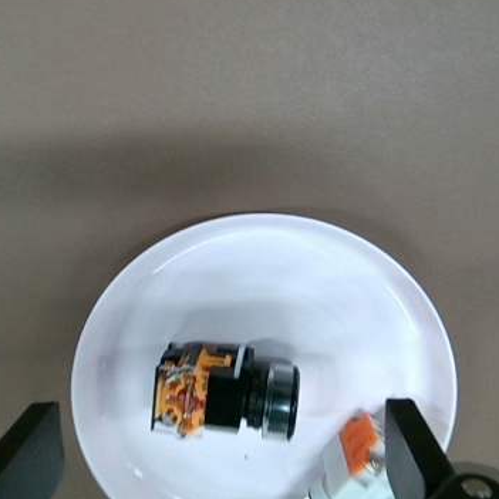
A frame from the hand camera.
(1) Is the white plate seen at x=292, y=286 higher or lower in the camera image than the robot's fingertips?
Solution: higher
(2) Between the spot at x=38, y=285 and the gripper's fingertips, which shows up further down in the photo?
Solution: the gripper's fingertips
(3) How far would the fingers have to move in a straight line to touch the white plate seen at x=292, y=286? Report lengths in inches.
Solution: 4.4 inches
